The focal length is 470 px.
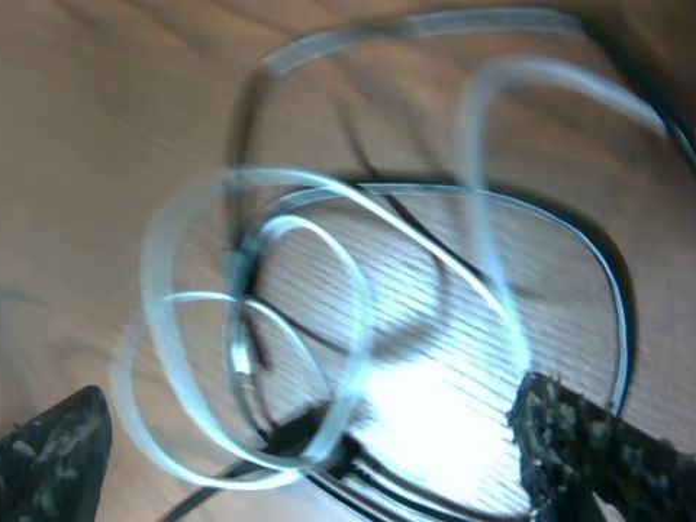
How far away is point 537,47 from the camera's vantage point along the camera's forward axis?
0.489 ft

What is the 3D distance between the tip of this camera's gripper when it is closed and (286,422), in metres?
0.140

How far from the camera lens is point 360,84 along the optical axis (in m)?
0.176

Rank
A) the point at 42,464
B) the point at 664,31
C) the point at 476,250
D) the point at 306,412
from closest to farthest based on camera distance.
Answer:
the point at 42,464 < the point at 664,31 < the point at 476,250 < the point at 306,412

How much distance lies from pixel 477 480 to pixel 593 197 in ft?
0.369

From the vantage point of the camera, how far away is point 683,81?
0.447ft

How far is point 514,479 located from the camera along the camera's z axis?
18.0cm

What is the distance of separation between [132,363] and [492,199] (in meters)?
0.224

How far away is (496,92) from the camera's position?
0.513 feet

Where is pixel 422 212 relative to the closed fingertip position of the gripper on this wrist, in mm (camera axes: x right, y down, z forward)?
(37, -52, 81)

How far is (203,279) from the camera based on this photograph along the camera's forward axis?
9.11 inches

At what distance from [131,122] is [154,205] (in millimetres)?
44

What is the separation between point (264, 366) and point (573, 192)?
150 millimetres

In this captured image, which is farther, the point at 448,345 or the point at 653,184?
the point at 448,345

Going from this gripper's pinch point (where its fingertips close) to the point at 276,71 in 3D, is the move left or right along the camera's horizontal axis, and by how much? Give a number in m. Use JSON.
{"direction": "left", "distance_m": 0.019}

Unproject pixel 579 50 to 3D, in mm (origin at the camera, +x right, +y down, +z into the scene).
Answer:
(67, -62, 145)

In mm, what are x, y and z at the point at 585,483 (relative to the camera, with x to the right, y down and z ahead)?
(36, 34, 76)

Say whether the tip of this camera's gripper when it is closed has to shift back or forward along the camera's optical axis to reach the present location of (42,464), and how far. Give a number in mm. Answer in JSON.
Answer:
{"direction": "back", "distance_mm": 29}

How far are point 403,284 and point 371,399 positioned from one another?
0.175ft

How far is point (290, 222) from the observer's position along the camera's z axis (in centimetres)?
20.1

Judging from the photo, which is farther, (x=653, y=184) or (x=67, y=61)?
(x=67, y=61)

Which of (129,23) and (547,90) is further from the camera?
(129,23)

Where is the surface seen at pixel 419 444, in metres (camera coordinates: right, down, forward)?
(0.029, 0.075, 0.195)

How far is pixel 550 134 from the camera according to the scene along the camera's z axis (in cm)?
15.2

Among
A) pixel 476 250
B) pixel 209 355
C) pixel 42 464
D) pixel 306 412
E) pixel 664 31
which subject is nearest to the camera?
pixel 42 464

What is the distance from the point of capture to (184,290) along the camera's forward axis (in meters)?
0.239
